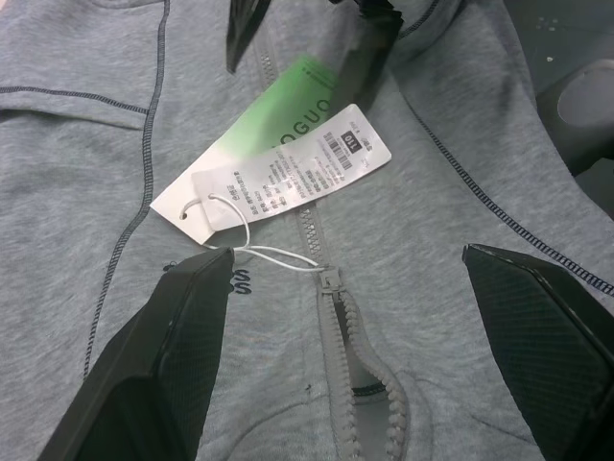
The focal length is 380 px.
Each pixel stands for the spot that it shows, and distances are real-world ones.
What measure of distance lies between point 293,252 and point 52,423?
117mm

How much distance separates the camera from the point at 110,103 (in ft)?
0.772

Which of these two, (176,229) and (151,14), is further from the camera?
(151,14)

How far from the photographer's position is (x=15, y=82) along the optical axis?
229 millimetres

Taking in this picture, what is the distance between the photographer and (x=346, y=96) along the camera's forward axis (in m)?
0.215

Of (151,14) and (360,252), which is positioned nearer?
(360,252)

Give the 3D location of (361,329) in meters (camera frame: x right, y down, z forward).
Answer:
(0.022, 0.039, 0.152)

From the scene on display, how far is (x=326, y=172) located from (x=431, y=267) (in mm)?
70

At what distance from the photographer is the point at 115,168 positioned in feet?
0.682

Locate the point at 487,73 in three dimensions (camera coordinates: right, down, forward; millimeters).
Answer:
(106, -93, 220)

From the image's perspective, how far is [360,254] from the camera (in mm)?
172

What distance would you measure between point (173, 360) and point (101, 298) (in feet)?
0.419

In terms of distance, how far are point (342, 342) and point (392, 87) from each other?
146mm

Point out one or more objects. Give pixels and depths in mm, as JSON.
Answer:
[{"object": "zipper", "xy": [339, 317], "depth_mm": 158}]

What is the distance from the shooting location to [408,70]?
224 millimetres

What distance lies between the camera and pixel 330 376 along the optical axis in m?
0.136

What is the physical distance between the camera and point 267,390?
0.140 m
